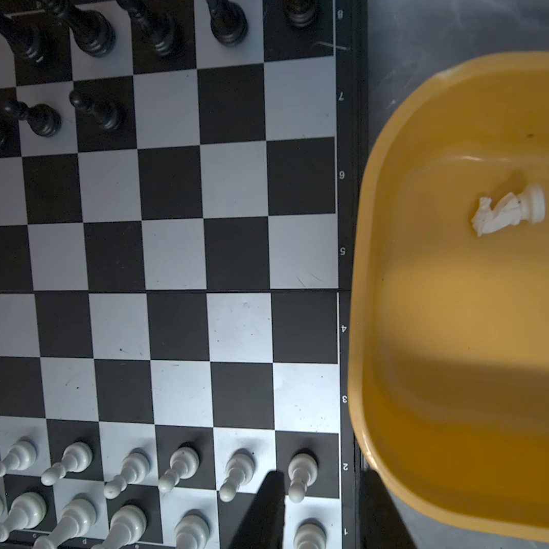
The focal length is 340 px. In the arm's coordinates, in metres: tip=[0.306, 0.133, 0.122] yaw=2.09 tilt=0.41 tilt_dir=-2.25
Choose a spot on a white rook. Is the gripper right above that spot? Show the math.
White rook: at (308, 547)
Where the gripper would land: (344, 378)
Error right in the picture ≈ -0.018 m
Error up in the picture ≈ -0.083 m
Picture right, in the arm's axes = (cos(yaw), sin(yaw)) = (cos(2.09), sin(2.09)) = (-0.496, 0.868)
Picture up, in the arm's axes = (-sin(yaw), cos(yaw)) = (-0.868, -0.496)
Move = error right · picture right + error up · picture up = -0.018 · (-0.496, 0.868) + (-0.083) · (-0.868, -0.496) = (0.081, 0.026) m
New position = tip + move = (0.306, 0.133) + (0.081, 0.026) = (0.387, 0.159) m
Distance to move = √(0.081² + 0.026²) = 0.085 m
Lined up (within 0.02 m)? 0.085 ≥ 0.02, so no
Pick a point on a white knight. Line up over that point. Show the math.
White knight: at (507, 209)
Where the gripper would land: (344, 378)
Error right in the picture ≈ 0.081 m
Error up in the picture ≈ 0.081 m
Picture right, in the arm's axes = (cos(yaw), sin(yaw)) = (cos(2.09), sin(2.09)) = (-0.496, 0.868)
Picture up, in the arm's axes = (-sin(yaw), cos(yaw)) = (-0.868, -0.496)
Move = error right · picture right + error up · picture up = 0.081 · (-0.496, 0.868) + 0.081 · (-0.868, -0.496) = (-0.110, 0.030) m
New position = tip + move = (0.306, 0.133) + (-0.110, 0.030) = (0.196, 0.163) m
Distance to move = √((-0.110)² + 0.030²) = 0.114 m
Lined up already (within 0.02 m)? 0.114 ≥ 0.02, so no
